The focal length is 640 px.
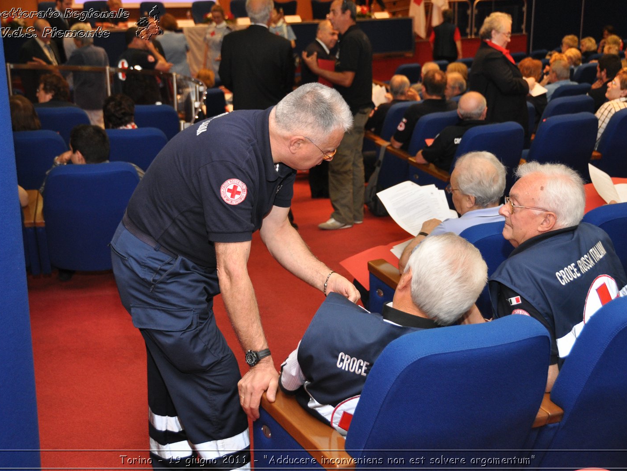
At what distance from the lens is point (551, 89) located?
640cm

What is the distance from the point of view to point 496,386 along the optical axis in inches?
52.8

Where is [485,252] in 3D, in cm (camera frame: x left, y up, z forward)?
(-59, -6, 219)

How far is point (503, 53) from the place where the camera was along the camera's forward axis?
4.52 m

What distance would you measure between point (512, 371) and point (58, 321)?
2.75 m

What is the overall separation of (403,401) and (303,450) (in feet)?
1.37

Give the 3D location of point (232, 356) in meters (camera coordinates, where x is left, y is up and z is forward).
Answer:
(0.25, -0.37, 1.97)

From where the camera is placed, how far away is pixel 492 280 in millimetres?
1783

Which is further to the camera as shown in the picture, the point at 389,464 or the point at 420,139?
the point at 420,139

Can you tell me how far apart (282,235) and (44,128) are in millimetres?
3310

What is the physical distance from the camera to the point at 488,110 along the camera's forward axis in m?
4.66

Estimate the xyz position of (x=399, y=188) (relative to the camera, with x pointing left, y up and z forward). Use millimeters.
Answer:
(-396, 216, 2953)

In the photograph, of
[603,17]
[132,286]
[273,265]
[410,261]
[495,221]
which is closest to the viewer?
[410,261]

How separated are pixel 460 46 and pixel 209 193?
10300 millimetres

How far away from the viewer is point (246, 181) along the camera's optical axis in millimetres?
1704

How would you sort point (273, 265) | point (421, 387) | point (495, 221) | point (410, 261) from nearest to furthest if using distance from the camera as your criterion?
point (421, 387) < point (410, 261) < point (495, 221) < point (273, 265)

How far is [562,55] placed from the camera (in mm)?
7675

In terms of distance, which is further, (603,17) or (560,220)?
(603,17)

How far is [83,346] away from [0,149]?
1.97 m

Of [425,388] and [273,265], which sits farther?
[273,265]

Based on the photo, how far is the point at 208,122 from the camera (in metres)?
1.84

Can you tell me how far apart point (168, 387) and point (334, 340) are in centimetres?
73

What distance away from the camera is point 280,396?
170 centimetres
